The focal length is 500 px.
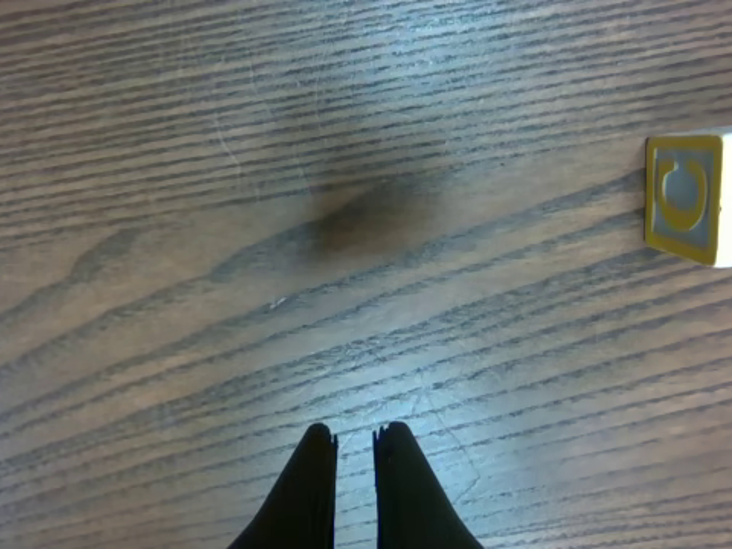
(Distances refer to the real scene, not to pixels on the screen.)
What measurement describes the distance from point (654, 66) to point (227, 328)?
13.6 cm

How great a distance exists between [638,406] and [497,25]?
4.64 inches

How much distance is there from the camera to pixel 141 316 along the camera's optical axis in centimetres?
14.6

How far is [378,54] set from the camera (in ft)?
0.42

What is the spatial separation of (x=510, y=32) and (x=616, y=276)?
73mm

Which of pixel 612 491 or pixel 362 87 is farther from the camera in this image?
pixel 612 491

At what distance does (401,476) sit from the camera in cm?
7.2

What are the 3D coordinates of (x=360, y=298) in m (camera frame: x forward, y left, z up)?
(0.145, 0.002, -0.007)

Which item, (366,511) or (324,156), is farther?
(366,511)

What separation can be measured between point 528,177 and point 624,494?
0.11 meters

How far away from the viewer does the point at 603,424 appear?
0.15 metres

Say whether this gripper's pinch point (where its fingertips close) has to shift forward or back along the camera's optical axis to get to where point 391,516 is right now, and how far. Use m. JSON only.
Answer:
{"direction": "back", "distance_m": 0.030}

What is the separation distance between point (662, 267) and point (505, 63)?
72 millimetres

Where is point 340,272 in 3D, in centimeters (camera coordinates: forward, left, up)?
(14.3, 0.7, 0.1)

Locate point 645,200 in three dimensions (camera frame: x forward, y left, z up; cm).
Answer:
(13.7, -7.6, 2.0)

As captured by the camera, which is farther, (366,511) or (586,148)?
(366,511)

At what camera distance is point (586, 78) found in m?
0.13

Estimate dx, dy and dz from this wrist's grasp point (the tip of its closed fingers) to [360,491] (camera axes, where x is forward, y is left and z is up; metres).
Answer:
(0.066, -0.002, -0.037)

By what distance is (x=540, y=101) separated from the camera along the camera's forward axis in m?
0.13

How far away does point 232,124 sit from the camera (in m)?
0.13

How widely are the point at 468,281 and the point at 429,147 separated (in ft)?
0.13

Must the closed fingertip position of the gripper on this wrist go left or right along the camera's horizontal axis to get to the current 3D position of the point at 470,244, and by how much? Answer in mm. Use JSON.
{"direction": "right", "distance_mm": 33}

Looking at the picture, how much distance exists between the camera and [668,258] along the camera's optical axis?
141 mm

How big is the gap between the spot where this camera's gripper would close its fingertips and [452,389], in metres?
0.06

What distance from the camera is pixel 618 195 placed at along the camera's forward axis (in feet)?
0.45
